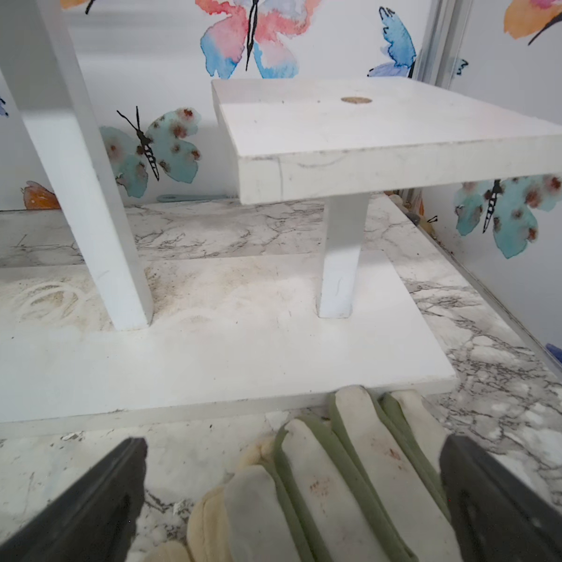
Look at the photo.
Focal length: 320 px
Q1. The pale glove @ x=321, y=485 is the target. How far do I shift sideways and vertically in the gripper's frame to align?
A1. 1.7 centimeters right, 7.2 centimeters down

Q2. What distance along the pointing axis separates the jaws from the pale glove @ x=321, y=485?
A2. approximately 3.8 centimeters

